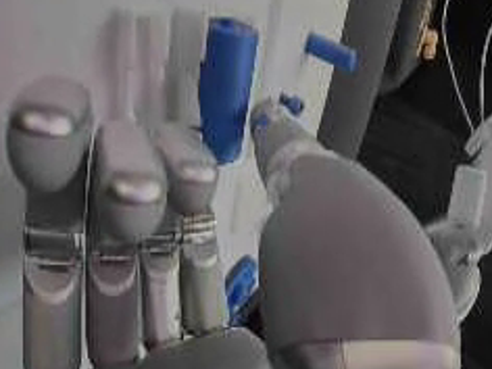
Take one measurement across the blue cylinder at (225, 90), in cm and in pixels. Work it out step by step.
True size ≈ 2.6 cm
Opposite edges: (198, 86), (249, 94)
Apparent size = sqrt((249 - 198)^2 + (94 - 86)^2) = 52 px
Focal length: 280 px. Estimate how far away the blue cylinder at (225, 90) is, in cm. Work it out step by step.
Distance = focal length * true size / apparent size = 280 * 2.6 / 52 = 14.0 cm
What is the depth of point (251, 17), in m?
0.163
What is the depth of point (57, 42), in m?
0.091
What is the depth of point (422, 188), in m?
1.469
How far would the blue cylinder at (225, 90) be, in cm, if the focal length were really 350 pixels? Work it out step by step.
Distance = focal length * true size / apparent size = 350 * 2.6 / 52 = 17.5 cm
